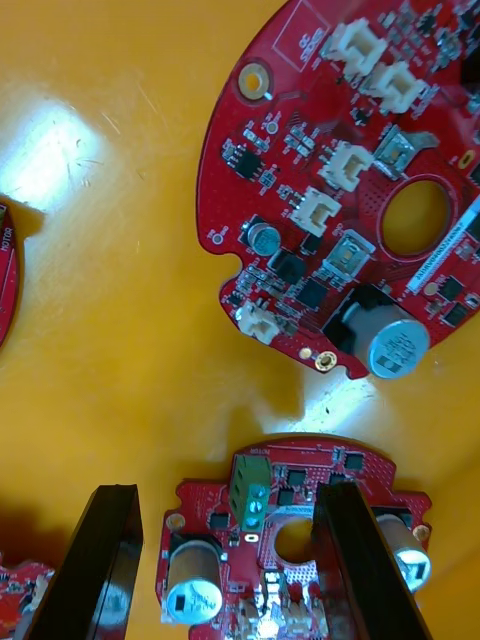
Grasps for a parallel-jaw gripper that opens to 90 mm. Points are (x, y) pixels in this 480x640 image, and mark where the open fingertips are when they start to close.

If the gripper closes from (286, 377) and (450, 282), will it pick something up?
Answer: Yes

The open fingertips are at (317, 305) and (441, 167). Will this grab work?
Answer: No

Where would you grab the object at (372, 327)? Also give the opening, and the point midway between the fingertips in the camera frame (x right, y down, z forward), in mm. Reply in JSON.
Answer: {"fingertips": [[313, 380], [429, 267]], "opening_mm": 40, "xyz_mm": [35, 4, 99]}

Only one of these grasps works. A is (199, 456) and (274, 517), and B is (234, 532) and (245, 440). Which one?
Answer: A

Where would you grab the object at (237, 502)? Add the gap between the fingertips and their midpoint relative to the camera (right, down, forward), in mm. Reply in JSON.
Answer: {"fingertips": [[198, 484], [290, 488]], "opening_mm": 29, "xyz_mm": [5, 53, 117]}

